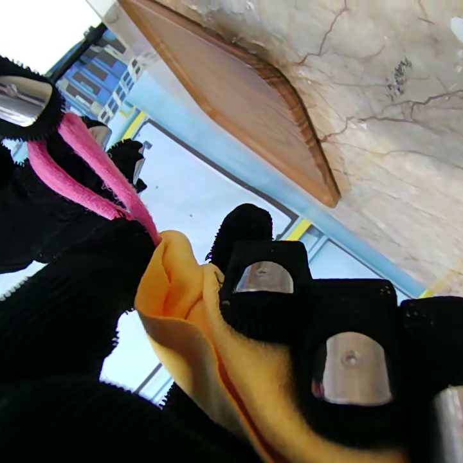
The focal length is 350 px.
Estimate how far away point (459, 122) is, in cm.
16.4
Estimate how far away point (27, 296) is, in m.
0.06
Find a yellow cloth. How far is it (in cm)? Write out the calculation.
Location: (228, 368)
Edges: (212, 419), (284, 346)
Apparent size = sqrt((284 - 212)^2 + (419 - 346)^2) = 103 px
True size: about 2.0 cm
Depth = focal length * true size / apparent size = 350 * 2.0 / 103 = 6.8 cm
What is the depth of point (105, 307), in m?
0.07
